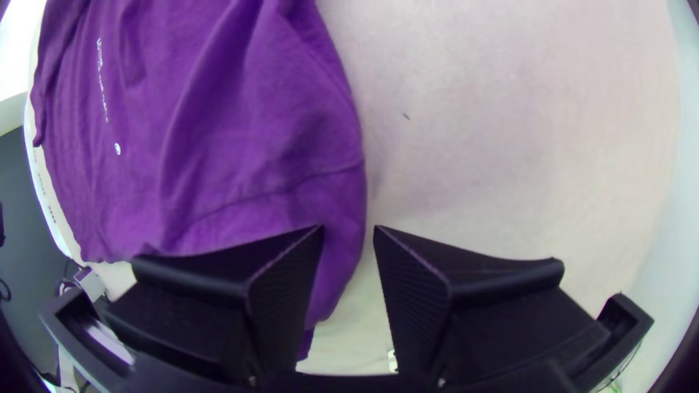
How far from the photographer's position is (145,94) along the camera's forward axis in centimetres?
11.8

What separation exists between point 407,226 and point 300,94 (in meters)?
0.082

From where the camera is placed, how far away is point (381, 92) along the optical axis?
10.3cm

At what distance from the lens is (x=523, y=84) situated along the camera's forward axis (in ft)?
0.297

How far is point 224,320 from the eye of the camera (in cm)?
3.4

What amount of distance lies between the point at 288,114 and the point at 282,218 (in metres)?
0.053

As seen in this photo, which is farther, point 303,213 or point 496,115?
point 303,213

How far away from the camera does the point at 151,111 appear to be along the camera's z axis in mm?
121

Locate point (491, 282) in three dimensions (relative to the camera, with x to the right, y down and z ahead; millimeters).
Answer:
(26, 21, 38)

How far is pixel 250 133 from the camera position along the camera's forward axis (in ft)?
0.363

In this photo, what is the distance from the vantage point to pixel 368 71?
100mm

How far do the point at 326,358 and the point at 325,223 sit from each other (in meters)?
0.173

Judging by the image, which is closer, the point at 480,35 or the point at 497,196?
the point at 480,35

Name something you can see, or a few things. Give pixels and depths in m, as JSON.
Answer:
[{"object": "purple t-shirt", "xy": [254, 145], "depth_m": 0.112}]

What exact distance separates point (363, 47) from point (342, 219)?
0.256ft

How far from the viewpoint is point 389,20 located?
9.1 centimetres

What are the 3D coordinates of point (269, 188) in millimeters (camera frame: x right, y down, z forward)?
(-39, 11, 118)
